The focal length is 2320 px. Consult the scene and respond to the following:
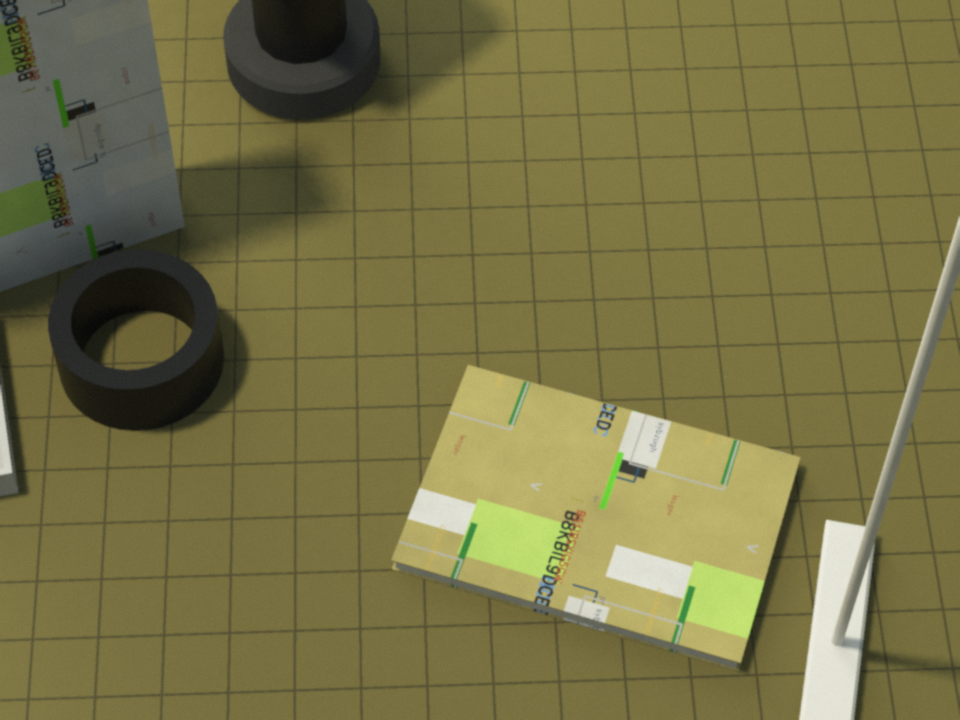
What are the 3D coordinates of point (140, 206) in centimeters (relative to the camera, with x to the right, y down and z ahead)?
(-21.7, -9.8, 148.0)

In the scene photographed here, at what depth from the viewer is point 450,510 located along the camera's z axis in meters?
1.388

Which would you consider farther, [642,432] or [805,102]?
[805,102]

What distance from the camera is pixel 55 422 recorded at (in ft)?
4.704

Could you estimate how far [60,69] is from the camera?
4.421ft

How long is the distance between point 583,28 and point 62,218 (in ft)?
1.302

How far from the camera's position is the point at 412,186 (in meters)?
1.537

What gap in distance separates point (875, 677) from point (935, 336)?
0.335 m

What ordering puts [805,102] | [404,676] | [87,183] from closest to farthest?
[404,676]
[87,183]
[805,102]

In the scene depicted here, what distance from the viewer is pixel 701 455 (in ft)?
4.629

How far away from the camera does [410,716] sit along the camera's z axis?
1328 millimetres

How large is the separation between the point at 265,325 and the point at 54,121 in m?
0.192

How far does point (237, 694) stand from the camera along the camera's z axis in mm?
1334

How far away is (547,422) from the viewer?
1.423 meters

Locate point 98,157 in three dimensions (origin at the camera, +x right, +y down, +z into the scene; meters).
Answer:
(-0.235, -0.125, 1.424)

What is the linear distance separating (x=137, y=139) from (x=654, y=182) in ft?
1.138

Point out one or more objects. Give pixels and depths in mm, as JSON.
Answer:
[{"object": "book", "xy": [599, 516], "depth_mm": 1387}]

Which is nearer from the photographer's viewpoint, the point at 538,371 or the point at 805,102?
the point at 538,371
